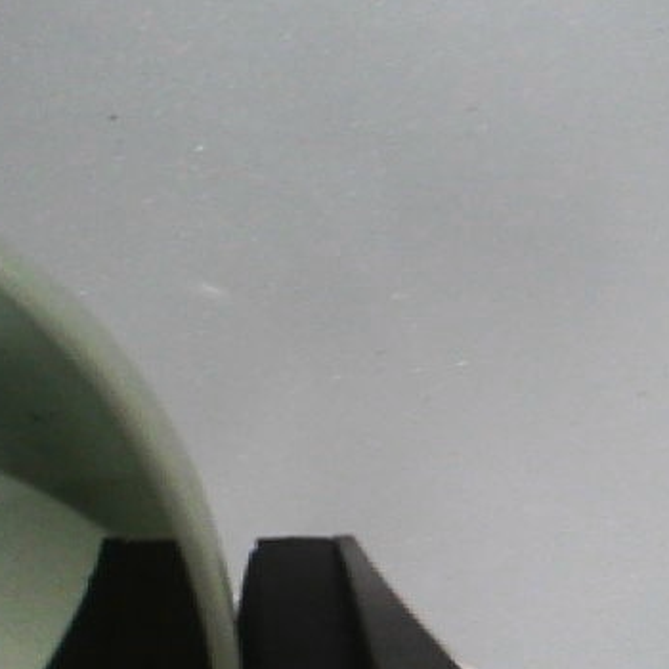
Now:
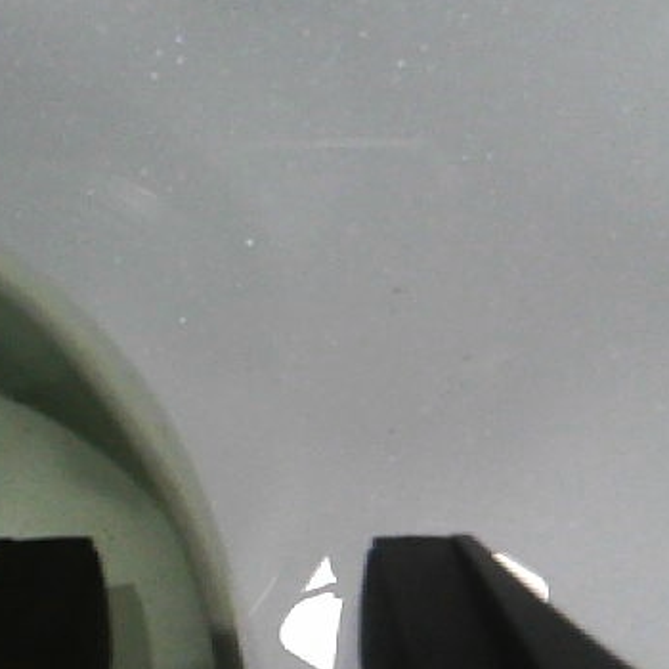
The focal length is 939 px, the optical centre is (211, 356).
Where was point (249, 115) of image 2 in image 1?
[278, 236]
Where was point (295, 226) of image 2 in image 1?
[309, 309]
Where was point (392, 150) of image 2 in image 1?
[373, 259]
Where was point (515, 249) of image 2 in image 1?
[456, 325]
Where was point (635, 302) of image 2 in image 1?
[537, 361]
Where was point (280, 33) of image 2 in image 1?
[299, 185]
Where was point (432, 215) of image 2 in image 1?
[400, 302]
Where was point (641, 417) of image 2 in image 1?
[545, 440]
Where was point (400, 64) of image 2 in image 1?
[377, 205]
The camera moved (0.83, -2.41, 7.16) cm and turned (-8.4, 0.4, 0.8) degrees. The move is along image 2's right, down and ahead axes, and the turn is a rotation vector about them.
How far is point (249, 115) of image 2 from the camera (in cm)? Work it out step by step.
Match in image 1: (278, 236)
Lens distortion: small
With the camera's turn undone = (278, 236) rotated by (8.4, -0.4, -0.8) degrees = (271, 92)
Shift in y = 92 − 115 = -23 px
Pixels from centre = 92 − 356 = -264 px
Depth = (focal length × move down − pixels from centre × move ahead) / shift = (939 × (-2.41) − (-264) × 7.16) / (-23) = (-2262.99 − (-1890.24)) / (-23) = -372.75 / (-23) = 16.2 cm
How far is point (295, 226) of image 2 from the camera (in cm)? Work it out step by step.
Match in image 1: (309, 309)
Lens distortion: small
With the camera's turn undone = (309, 309) rotated by (8.4, -0.4, -0.8) degrees = (302, 168)
Shift in y = 168 − 226 = -58 px
Pixels from centre = 168 − 356 = -188 px
Depth = (focal length × move down − pixels from centre × move ahead) / shift = (939 × (-2.41) − (-188) × 7.16) / (-58) = (-2262.99 − (-1346.08)) / (-58) = -916.91 / (-58) = 15.8 cm
